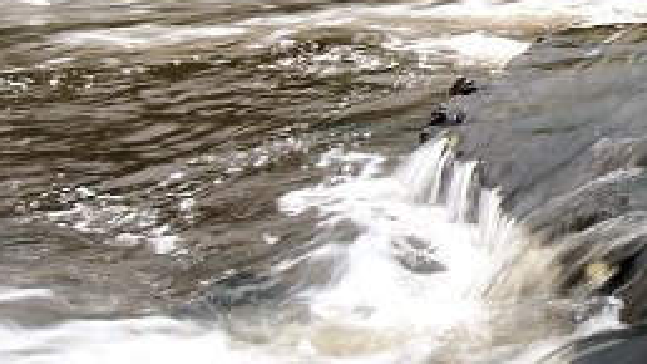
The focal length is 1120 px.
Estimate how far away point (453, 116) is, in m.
3.91
